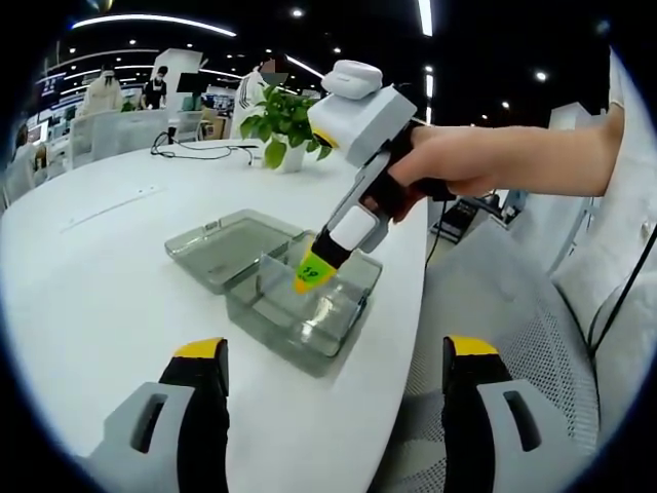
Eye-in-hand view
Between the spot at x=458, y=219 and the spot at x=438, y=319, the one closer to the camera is the spot at x=438, y=319.
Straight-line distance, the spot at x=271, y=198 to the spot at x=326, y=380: 40 cm.
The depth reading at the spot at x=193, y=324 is 17 cm.
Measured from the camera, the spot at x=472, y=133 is 11 cm away.
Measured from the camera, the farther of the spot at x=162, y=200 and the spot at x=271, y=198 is the spot at x=271, y=198.
